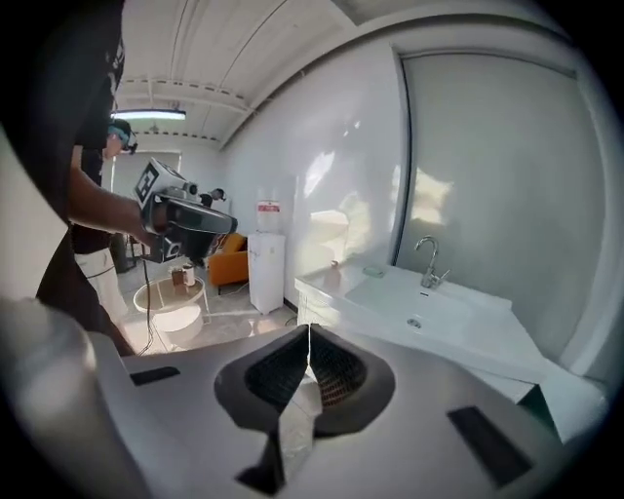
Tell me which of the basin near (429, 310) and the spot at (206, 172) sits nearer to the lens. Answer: Should be the basin near (429, 310).
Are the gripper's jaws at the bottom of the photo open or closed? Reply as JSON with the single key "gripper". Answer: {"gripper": "closed"}
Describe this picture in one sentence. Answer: A fisheye view from a gripper shows a bright white room with a white sink on the right, and on the left a person holding a handheld device near a small round table and an orange seat.
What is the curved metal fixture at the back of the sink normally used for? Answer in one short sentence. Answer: It is a tap, used to run water into the sink.
